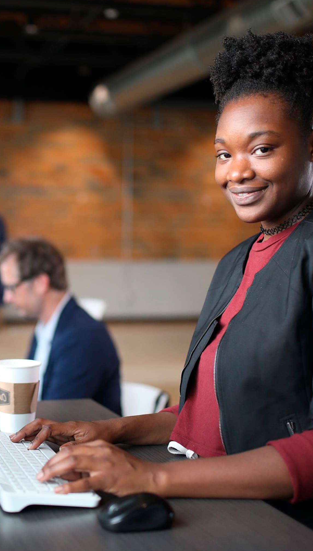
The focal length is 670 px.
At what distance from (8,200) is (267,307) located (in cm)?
854

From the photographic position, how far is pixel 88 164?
31.2 feet

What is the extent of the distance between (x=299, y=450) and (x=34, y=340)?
2.06 meters

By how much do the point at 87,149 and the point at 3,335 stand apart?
2.98 m

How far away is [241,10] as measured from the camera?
191 inches

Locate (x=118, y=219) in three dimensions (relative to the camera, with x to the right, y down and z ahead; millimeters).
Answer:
(-548, -813, 9693)

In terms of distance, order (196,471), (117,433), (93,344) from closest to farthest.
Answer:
(196,471) < (117,433) < (93,344)

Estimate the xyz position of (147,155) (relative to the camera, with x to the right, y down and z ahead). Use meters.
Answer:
(-0.13, -1.73, 9.73)

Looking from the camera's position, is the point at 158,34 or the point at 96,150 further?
the point at 96,150

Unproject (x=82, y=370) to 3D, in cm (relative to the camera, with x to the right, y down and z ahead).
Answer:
(-26, 33, 235)

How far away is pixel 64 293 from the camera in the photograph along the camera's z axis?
9.23 ft

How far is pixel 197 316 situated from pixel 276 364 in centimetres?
867

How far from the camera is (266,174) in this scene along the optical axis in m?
1.08

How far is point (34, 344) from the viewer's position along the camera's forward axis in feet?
9.40

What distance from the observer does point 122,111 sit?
8324mm

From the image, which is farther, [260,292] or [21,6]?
[21,6]

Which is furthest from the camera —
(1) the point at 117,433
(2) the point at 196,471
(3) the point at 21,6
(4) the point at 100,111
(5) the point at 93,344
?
(4) the point at 100,111

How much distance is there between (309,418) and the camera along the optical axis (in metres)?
0.99

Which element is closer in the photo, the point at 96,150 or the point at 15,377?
the point at 15,377

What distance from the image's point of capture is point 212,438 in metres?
1.16

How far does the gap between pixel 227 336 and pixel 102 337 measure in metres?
1.42

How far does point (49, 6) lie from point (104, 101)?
1.91 meters

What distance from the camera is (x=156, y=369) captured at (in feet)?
19.8
